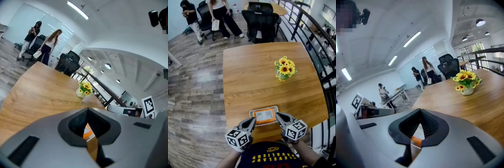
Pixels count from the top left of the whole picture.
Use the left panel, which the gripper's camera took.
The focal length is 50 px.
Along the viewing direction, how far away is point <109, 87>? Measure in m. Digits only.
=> 5.875
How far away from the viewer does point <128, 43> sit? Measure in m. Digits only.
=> 0.987
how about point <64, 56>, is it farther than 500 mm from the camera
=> yes
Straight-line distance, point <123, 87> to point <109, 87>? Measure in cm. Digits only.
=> 168.2
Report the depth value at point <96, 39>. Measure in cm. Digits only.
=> 239.0
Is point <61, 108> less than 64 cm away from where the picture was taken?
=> yes
